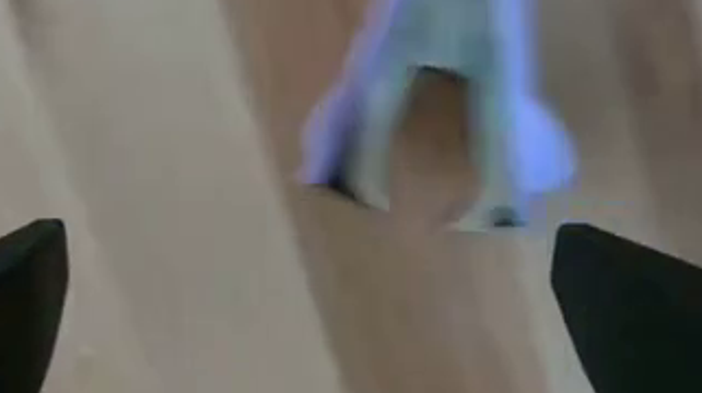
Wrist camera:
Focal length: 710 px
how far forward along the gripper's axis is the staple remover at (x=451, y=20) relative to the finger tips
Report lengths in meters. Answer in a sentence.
Depth-wise, along the approach, the staple remover at (x=451, y=20) lies in front of the fingers by 0.029 m.
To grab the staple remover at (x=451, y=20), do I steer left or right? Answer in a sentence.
With the gripper as reference, the staple remover at (x=451, y=20) sits to the right.
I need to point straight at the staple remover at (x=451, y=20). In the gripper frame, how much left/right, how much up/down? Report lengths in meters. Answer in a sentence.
The sideways and vertical offset from the gripper's axis to the staple remover at (x=451, y=20) is 0.025 m to the right and 0.033 m up.
